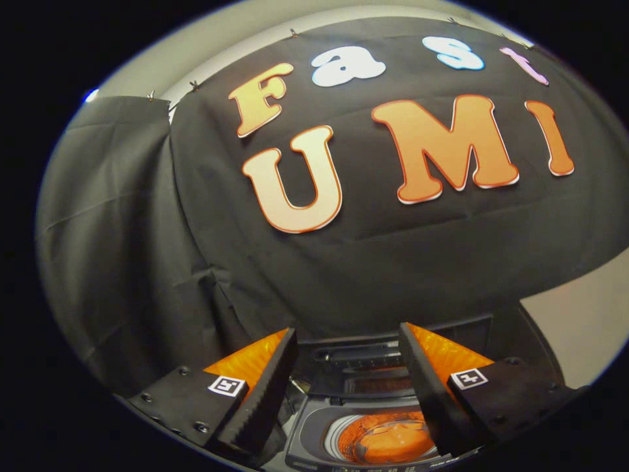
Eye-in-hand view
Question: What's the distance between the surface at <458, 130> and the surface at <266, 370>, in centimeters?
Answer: Measured point to point, the surface at <458, 130> and the surface at <266, 370> are 64.8 cm apart.

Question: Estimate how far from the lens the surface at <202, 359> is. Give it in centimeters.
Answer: The distance between the lens and the surface at <202, 359> is 59.2 cm.

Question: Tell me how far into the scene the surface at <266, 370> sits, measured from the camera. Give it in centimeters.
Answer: Looking through the camera, the surface at <266, 370> is about 9.0 cm away.

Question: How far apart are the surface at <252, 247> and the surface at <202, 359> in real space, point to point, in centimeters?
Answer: A string stretched from the surface at <252, 247> to the surface at <202, 359> would measure 53.6 cm.

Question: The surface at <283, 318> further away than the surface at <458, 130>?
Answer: Yep

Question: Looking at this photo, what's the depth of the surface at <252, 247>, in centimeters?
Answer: By my estimate, the surface at <252, 247> is 73.5 cm from the camera.

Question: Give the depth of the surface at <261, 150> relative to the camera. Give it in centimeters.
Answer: The surface at <261, 150> is at a depth of 64.5 cm.

